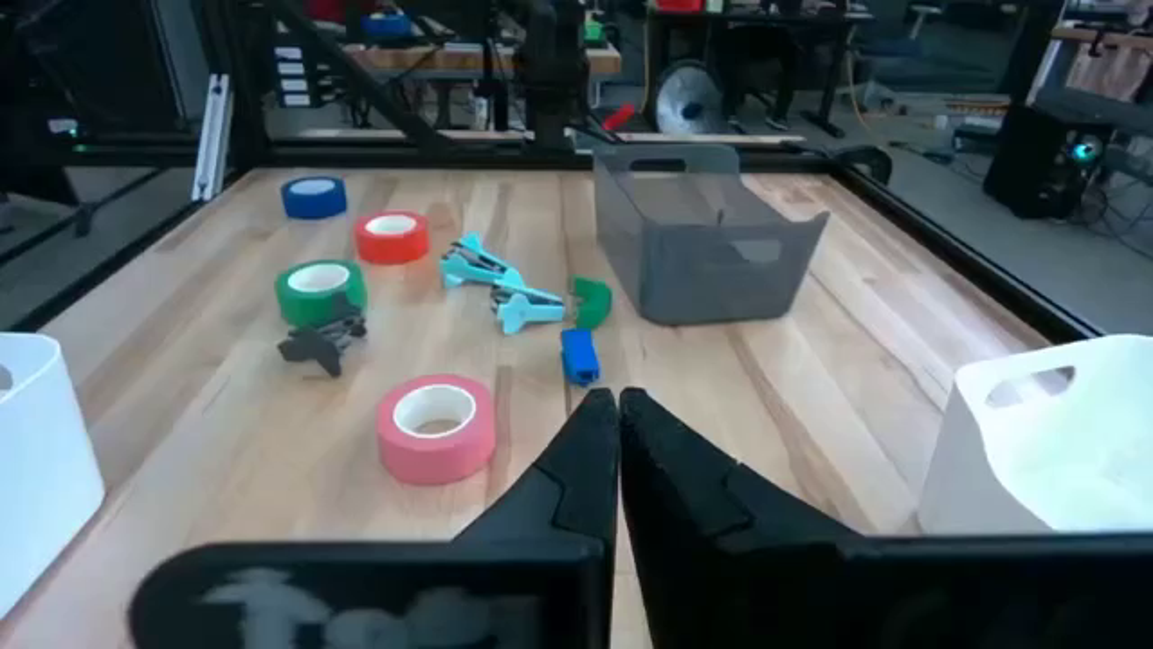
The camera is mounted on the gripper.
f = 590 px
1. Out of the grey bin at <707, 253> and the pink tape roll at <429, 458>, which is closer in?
The pink tape roll is closer to the camera.
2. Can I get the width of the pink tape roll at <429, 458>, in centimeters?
5.9cm, roughly.
